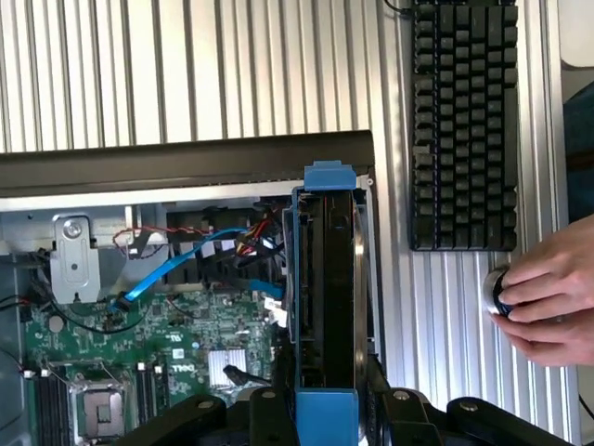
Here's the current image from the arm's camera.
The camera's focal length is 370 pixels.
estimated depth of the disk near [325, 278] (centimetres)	13.1
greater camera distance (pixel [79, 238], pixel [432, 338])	pixel [432, 338]
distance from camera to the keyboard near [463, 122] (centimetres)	42.2
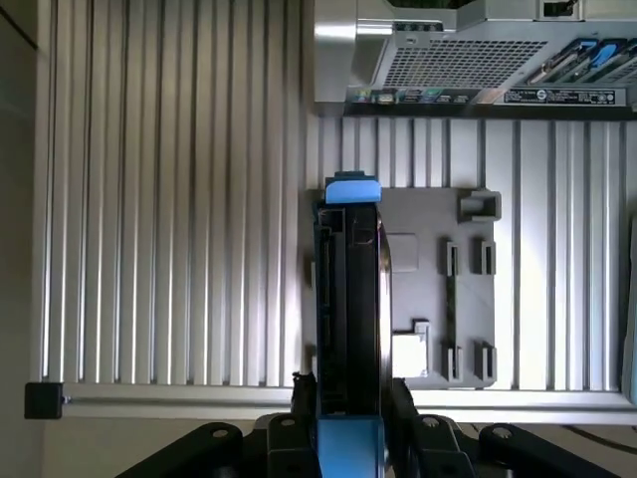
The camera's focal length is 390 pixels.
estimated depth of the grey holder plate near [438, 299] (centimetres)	41.8
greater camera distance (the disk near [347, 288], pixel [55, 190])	pixel [55, 190]
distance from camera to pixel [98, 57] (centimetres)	43.3
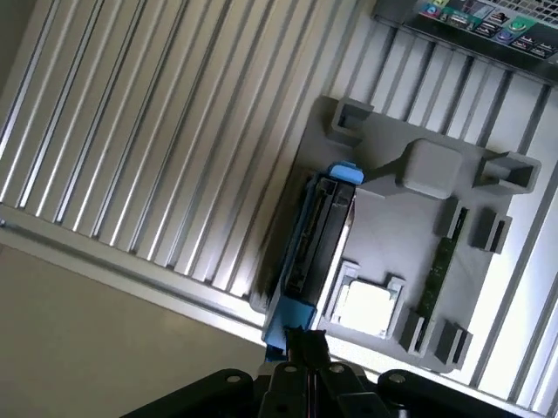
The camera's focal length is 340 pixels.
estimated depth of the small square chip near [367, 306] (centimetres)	31.0
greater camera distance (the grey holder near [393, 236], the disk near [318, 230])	grey holder
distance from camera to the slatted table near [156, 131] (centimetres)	33.6
